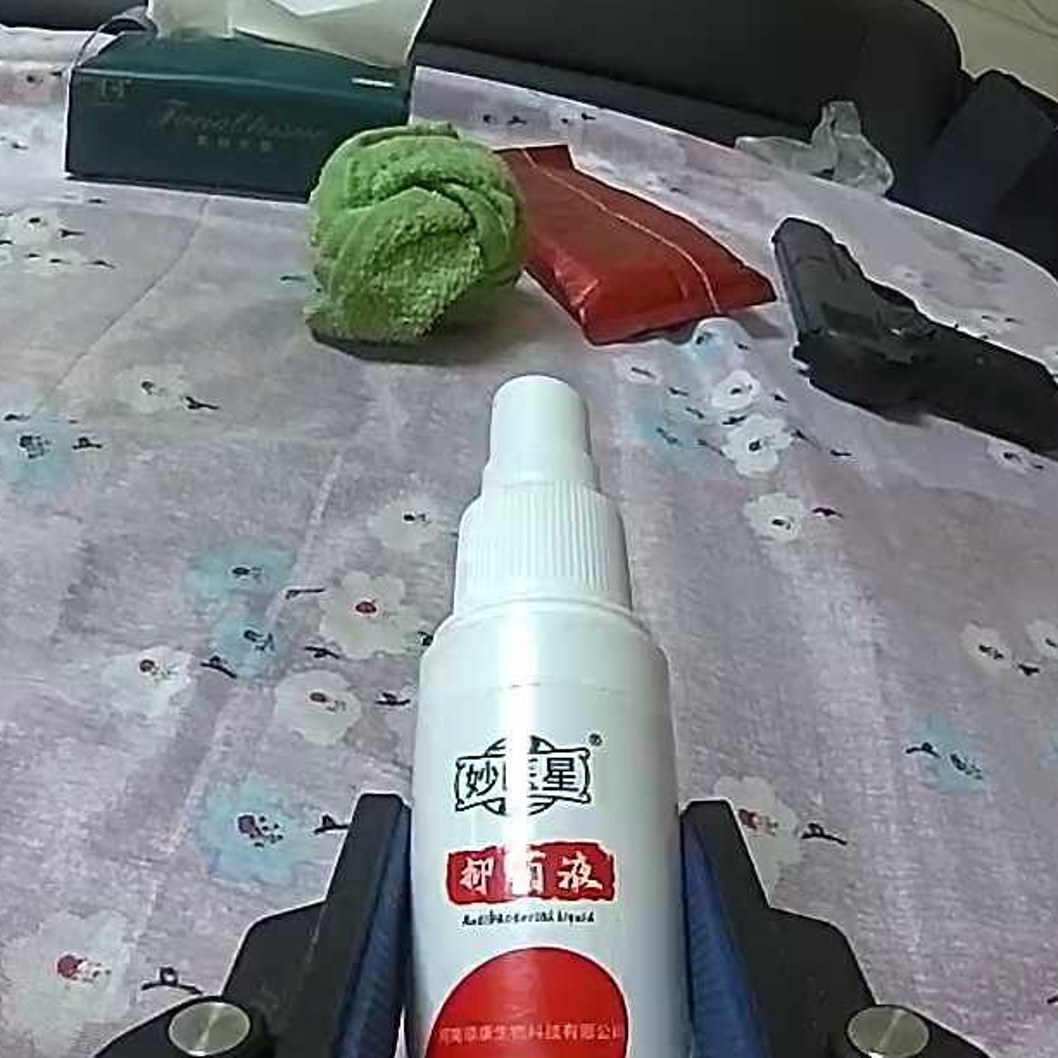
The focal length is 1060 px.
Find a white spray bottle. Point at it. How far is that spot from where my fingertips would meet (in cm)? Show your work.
Where the fingertips would meet: at (544, 846), depth ≈ 12.9 cm
White spray bottle: at (549, 955), depth ≈ 9.5 cm
Forward = object depth − fingertip depth = 9.5 − 12.9 = -3.4 cm
Right of the fingertips ≈ 0.0 cm
Down from the fingertips ≈ 0.1 cm
Total distance = √(forward² + right² + down²) = √((-3.4)² + 0.0² + 0.1²) = 3.4 cm
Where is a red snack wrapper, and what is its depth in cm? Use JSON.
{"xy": [606, 252], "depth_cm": 39.8}
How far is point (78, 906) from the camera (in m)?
0.157
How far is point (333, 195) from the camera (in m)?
0.329
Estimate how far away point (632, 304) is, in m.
0.379
